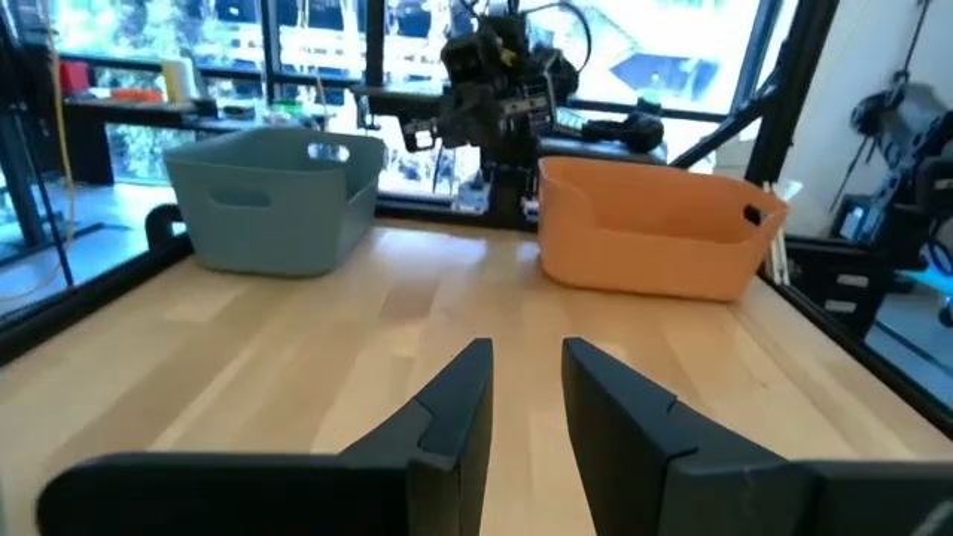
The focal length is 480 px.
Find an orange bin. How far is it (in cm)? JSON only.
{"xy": [696, 253], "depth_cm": 53.8}
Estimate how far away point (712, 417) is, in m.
0.366
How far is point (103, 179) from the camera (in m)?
3.219
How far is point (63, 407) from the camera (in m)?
0.311
